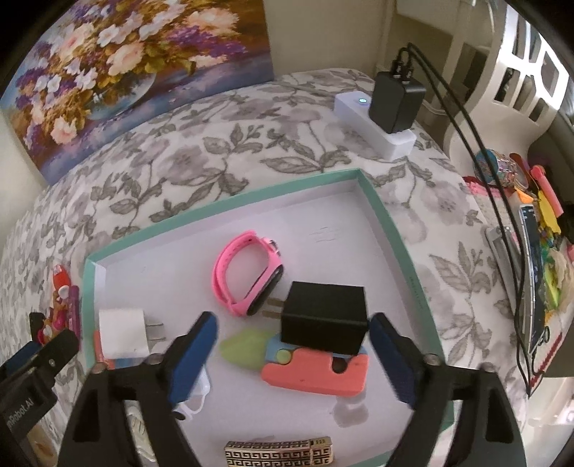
Input: hey which is further back, point (419, 229) or point (411, 392)
[a] point (419, 229)
[b] point (411, 392)
Output: [a] point (419, 229)
Input: How far off is point (232, 252) from whoever took this picture?
[a] 35.8 cm
[b] 148.7 cm
[c] 17.6 cm
[d] 73.0 cm
Output: [c] 17.6 cm
Input: distance camera point (344, 213)
[a] 19.3 cm
[b] 9.6 cm
[c] 78.3 cm
[d] 38.9 cm
Output: [a] 19.3 cm
